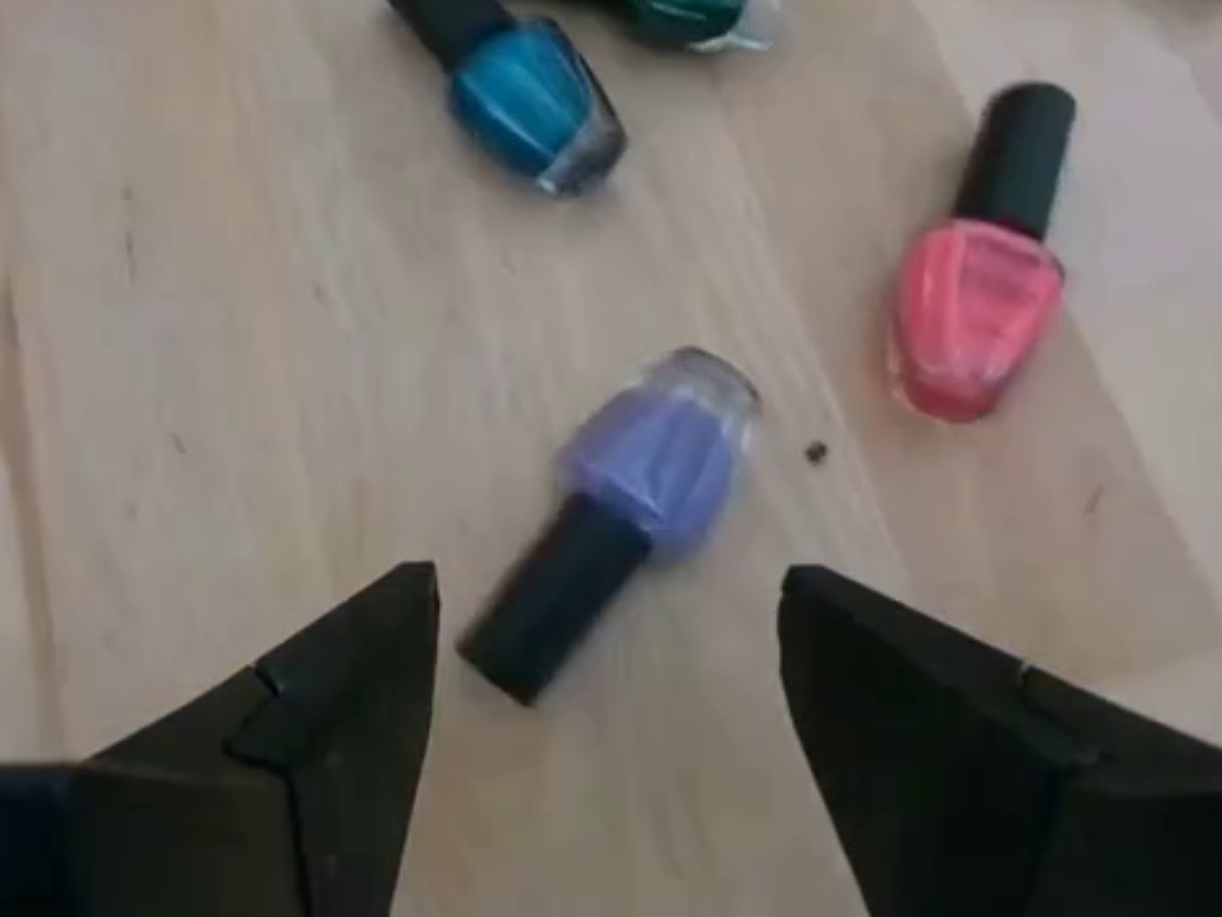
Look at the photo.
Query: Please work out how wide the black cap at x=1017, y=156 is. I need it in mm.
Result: 15 millimetres
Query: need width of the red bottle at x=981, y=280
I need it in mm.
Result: 21 millimetres
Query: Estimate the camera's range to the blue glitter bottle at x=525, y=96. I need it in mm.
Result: 153 millimetres
